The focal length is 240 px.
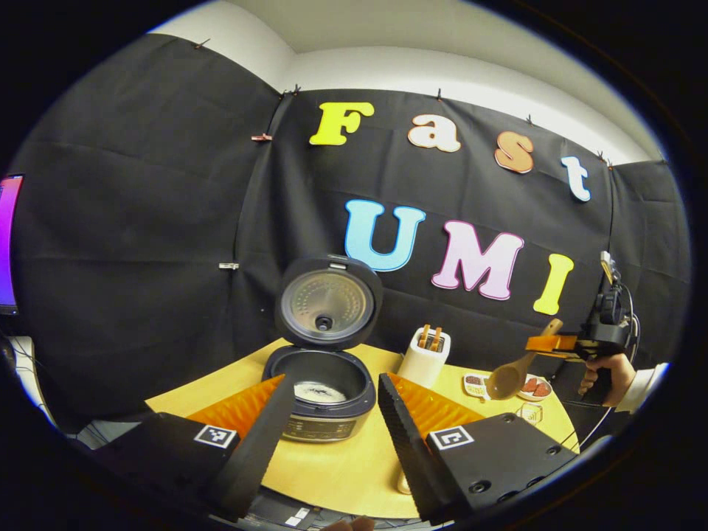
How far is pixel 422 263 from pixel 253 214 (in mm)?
830

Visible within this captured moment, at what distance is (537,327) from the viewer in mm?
801

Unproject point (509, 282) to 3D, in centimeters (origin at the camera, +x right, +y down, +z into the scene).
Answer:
(65.7, 7.6, 83.8)

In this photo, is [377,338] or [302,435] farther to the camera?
[377,338]

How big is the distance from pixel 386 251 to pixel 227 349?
987 millimetres

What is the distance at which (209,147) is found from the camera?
740 mm

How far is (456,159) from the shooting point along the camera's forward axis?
864mm

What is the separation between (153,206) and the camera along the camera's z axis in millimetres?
587

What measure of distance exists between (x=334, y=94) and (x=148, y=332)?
1.568 meters

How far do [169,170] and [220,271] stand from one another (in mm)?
571

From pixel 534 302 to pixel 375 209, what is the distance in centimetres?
85.3

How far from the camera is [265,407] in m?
0.095

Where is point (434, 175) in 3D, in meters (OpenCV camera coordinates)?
(0.348, -0.435, 0.896)

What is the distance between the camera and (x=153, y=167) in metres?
0.528

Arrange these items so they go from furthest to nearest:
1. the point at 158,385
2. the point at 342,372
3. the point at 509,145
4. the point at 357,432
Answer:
the point at 509,145, the point at 158,385, the point at 342,372, the point at 357,432

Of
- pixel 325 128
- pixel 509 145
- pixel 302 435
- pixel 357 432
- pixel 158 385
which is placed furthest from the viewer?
pixel 325 128

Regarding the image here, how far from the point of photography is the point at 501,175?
81.0 cm

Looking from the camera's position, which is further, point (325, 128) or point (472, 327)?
point (325, 128)

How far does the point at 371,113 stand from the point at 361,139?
0.624 feet

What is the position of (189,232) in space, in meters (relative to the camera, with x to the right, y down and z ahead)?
(-0.658, -0.154, 0.776)

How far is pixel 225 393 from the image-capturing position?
444mm

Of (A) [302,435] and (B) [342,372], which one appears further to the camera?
(B) [342,372]

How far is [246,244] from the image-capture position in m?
1.065
